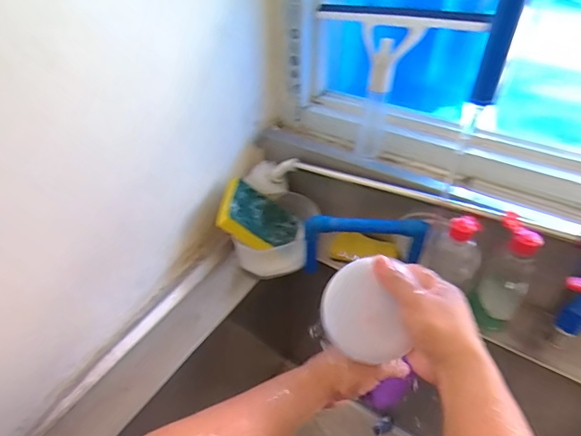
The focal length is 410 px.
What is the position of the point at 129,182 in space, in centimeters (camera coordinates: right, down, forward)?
(-20.1, -4.4, 49.7)

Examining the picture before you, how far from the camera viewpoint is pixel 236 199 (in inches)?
25.53

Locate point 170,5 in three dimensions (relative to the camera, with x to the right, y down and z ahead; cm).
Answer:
(-14.6, -25.7, 48.7)

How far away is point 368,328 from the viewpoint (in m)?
0.419

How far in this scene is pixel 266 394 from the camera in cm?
38.6

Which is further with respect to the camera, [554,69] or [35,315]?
[554,69]

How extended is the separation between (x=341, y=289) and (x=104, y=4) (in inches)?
14.25

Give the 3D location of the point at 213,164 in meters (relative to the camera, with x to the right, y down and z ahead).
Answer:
(-0.126, -0.088, 0.661)

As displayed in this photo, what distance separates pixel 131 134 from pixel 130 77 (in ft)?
0.214

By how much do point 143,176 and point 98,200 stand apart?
0.083m

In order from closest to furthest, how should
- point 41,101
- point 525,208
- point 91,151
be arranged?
1. point 41,101
2. point 91,151
3. point 525,208

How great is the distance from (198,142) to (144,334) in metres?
0.294

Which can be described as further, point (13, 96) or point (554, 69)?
point (554, 69)

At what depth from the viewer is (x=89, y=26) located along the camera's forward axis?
0.342 m

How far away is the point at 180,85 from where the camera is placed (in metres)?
0.539

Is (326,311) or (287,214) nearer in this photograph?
(326,311)

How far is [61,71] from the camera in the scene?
11.88 inches

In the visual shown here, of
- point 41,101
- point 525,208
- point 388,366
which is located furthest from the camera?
point 525,208

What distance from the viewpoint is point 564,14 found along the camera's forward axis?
695mm

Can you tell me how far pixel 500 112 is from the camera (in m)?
0.766

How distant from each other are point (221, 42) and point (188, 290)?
1.249 ft

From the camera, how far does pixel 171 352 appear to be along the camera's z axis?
1.850ft

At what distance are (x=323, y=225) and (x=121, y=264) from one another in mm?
287
